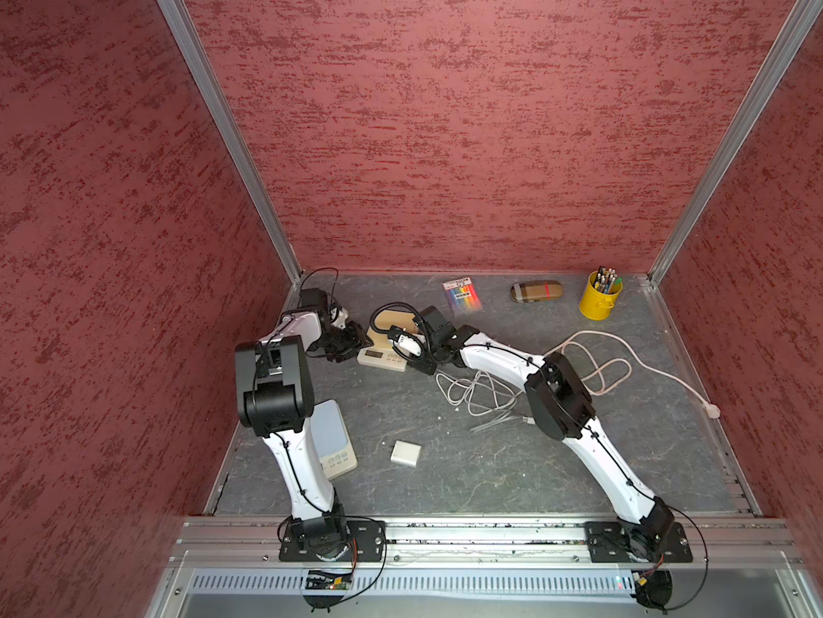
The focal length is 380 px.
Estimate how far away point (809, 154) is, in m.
0.726
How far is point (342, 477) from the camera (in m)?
0.829
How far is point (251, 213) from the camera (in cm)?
102.2
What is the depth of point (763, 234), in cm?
83.5
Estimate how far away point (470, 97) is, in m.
0.839
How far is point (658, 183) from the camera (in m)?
1.014
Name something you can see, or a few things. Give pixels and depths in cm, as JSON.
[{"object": "aluminium front rail frame", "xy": [419, 545], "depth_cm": 76.5}, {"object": "yellow pen cup", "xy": [596, 304], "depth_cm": 107.1}, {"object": "white grey kitchen scale", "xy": [337, 444], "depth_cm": 86.8}, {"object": "small white square box", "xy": [404, 452], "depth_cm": 85.4}, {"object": "rainbow highlighter pack", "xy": [463, 295], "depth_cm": 115.1}, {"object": "brown plaid pencil case", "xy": [521, 291], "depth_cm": 114.7}]
